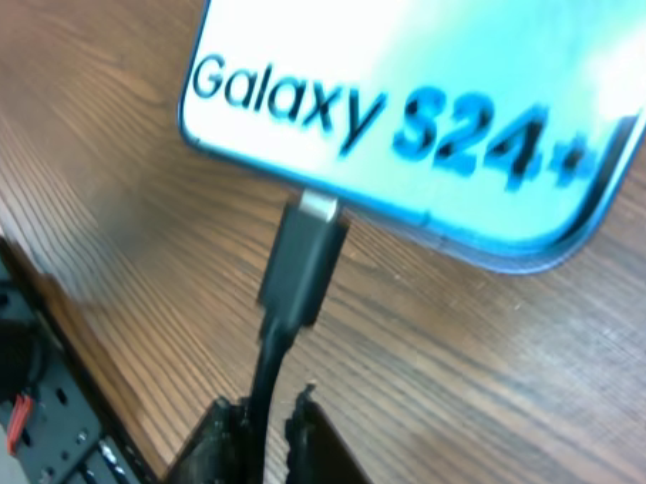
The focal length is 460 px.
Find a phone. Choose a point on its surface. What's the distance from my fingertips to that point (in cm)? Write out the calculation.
Where the fingertips would meet: pixel (275, 423), depth ≈ 9.5 cm
Phone: pixel (453, 111), depth ≈ 6.5 cm
Ahead = object depth − fingertip depth = 6.5 − 9.5 = -3.0 cm
Right of the fingertips ≈ 2.5 cm
Down from the fingertips ≈ -5.5 cm
Total distance = √(ahead² + right² + down²) = √((-3.0)² + 2.5² + (-5.5)²) = 6.7 cm
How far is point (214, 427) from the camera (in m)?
0.077
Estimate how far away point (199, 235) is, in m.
0.359
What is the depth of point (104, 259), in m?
0.391
